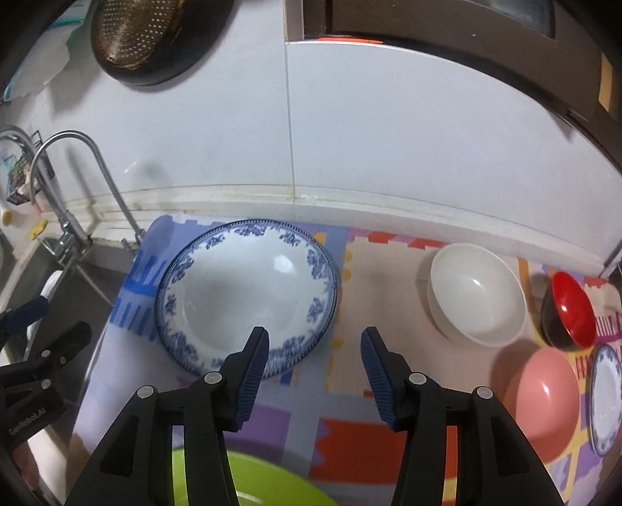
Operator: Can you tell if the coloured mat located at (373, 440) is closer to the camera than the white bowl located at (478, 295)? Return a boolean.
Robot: True
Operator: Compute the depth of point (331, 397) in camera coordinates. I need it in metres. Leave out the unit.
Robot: 0.196
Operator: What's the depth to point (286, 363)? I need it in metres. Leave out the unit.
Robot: 0.206
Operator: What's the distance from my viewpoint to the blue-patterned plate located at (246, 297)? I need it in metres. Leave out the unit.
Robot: 0.262
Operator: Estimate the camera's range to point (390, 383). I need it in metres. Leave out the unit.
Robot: 0.074
